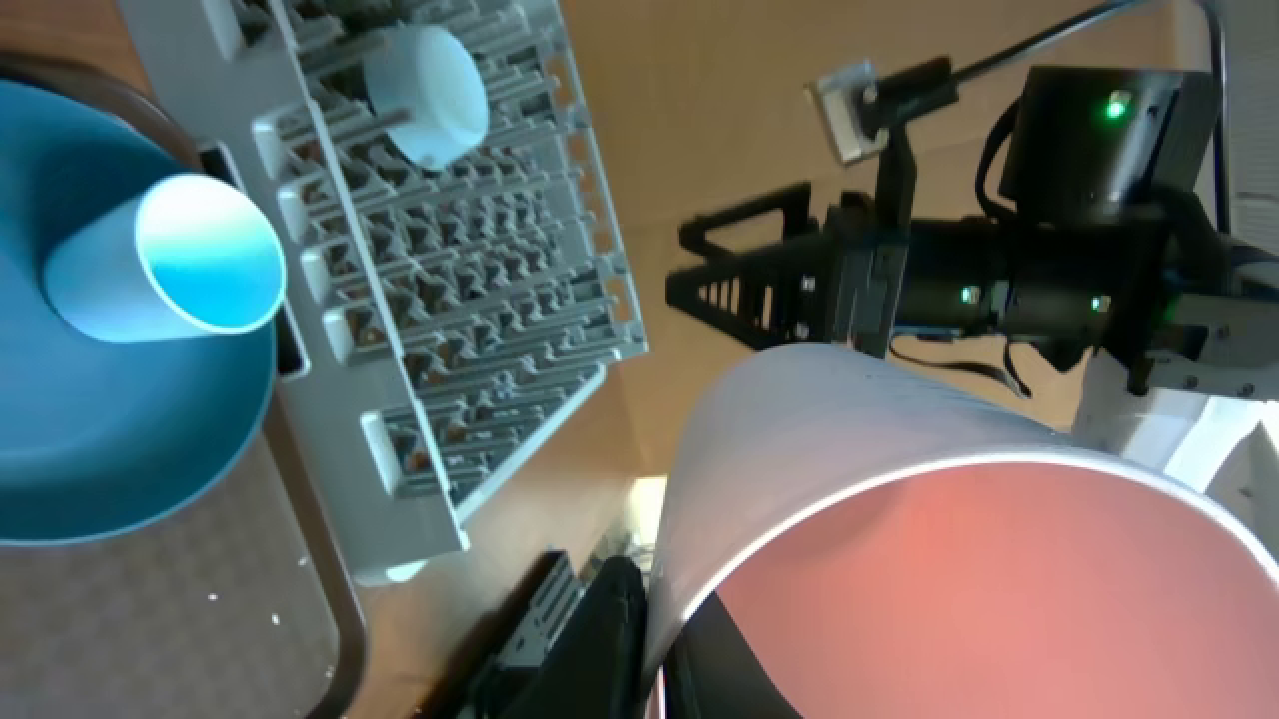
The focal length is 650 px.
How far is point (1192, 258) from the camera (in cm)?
27.6
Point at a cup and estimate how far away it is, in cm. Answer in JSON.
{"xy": [206, 258], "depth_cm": 33.7}
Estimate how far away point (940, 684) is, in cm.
11.3
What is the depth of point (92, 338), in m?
0.331
